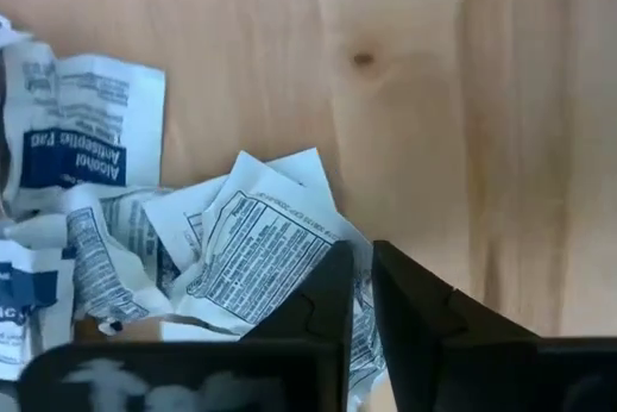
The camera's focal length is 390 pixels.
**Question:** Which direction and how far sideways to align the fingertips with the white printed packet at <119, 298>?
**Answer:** Left by 7.0 centimetres.

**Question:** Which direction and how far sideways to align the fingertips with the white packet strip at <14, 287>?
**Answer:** Left by 9.1 centimetres.

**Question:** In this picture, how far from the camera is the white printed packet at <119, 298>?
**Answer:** 10.7 centimetres.

